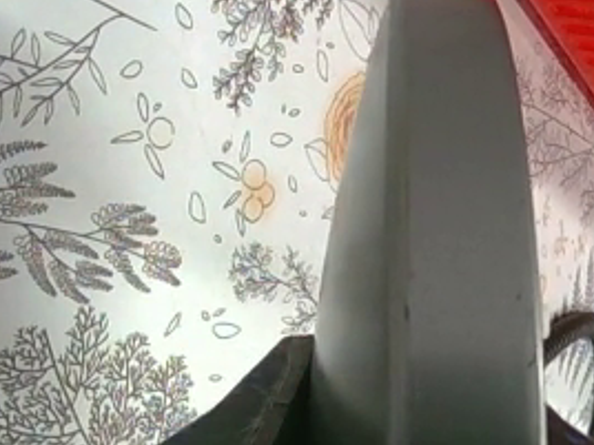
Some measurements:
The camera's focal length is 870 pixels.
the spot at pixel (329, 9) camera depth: 26.5cm
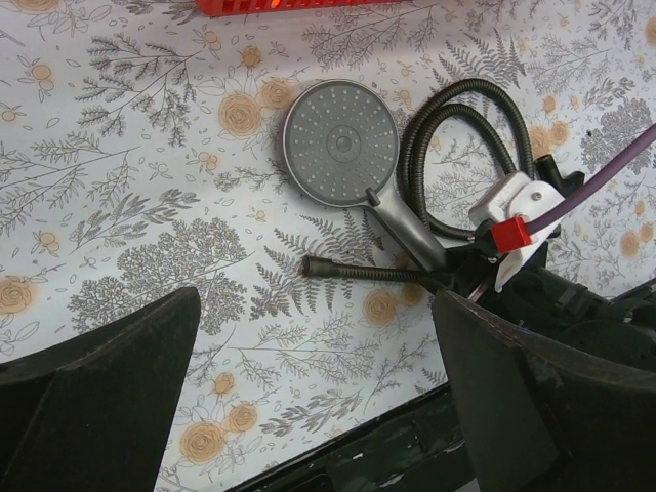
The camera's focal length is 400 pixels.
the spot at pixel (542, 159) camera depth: 48.2cm
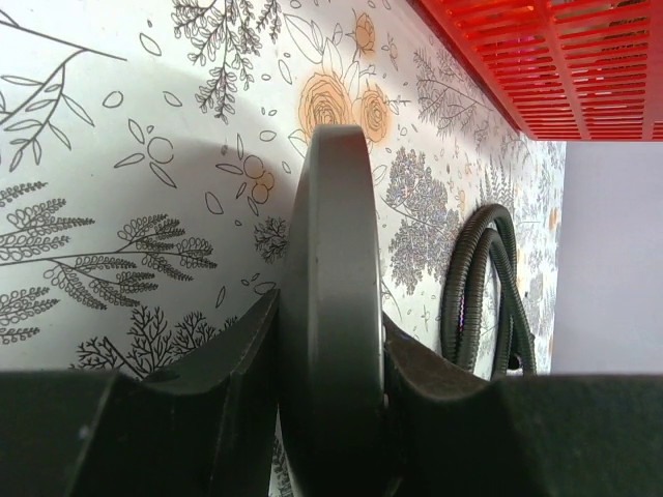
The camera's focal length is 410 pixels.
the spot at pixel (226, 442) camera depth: 6.3cm
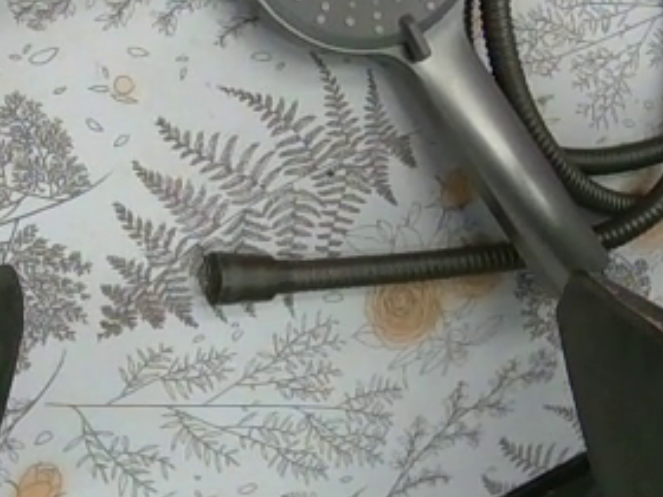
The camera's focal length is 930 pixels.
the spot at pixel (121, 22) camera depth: 35.2cm
